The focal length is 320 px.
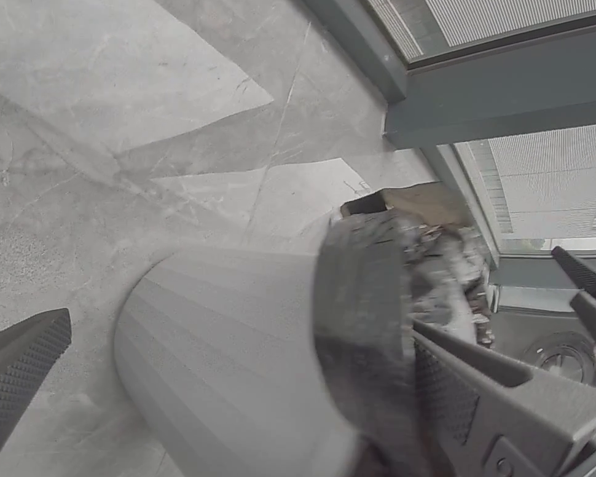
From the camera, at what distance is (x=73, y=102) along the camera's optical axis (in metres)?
0.202

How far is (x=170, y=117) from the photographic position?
0.277m

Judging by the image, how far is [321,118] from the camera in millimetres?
463

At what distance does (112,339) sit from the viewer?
25.9 cm

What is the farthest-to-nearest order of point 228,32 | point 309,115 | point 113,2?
point 309,115, point 228,32, point 113,2

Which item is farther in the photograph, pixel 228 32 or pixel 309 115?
pixel 309 115

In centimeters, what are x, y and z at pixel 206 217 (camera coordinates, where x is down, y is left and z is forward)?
(-2.0, 9.5, 32.4)

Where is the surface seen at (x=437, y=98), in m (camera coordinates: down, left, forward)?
(-0.247, -0.276, 0.560)

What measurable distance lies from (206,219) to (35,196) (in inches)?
6.67

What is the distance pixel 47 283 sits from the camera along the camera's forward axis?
20.9 cm

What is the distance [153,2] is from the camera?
240 mm

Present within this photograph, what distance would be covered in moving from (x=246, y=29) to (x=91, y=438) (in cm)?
48.6

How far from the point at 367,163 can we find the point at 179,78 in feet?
1.270

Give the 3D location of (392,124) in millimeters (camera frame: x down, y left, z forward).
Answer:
(-216, -196, 612)

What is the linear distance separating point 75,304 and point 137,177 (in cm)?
12.6

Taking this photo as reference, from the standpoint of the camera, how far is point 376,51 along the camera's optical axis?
511mm

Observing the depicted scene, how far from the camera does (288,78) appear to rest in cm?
40.3

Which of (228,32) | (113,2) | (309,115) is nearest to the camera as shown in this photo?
(113,2)

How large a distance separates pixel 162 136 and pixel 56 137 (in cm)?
10.1

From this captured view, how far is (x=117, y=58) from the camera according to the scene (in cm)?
22.4

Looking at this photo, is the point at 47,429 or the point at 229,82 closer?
the point at 47,429

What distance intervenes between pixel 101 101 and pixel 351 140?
0.407 metres

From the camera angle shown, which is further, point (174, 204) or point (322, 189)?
point (322, 189)
